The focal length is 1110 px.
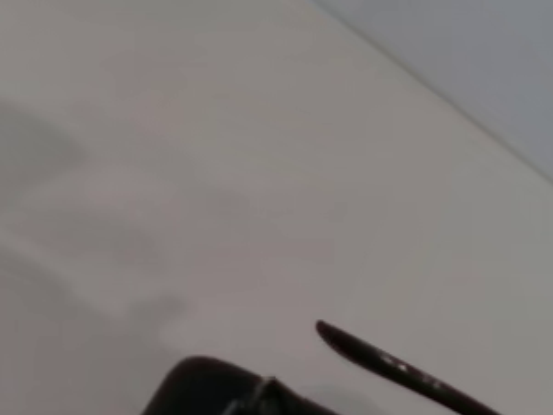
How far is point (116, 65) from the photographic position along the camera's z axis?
44.8 cm

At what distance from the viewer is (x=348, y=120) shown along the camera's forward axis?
0.48m

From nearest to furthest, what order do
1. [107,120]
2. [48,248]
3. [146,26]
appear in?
[48,248] → [107,120] → [146,26]

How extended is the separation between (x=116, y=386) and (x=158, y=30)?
0.25 m

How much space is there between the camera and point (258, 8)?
1.856 feet

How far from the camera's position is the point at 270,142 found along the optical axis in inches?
17.18

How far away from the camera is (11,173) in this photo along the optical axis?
0.35 metres

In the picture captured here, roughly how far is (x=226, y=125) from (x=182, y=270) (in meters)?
0.11

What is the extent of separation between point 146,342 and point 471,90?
0.901 ft

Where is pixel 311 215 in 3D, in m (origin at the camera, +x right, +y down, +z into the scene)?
(0.012, 0.003, 0.397)

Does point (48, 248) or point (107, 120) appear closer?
point (48, 248)

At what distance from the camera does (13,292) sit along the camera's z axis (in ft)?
0.98

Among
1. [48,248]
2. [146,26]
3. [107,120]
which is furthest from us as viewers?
[146,26]

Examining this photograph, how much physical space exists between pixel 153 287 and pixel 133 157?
76 mm

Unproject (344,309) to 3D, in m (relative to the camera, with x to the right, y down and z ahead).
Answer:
(0.021, 0.032, 0.351)

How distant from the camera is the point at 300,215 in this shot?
395 millimetres

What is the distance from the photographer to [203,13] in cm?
53.2

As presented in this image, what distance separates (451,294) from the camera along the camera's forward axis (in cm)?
38.4

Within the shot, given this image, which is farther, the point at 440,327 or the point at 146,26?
the point at 146,26

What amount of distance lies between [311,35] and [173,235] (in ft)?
0.76

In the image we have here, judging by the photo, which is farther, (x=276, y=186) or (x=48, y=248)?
(x=276, y=186)

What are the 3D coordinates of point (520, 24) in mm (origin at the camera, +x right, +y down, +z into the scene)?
(109, -82, 500)

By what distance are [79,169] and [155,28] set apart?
0.481ft
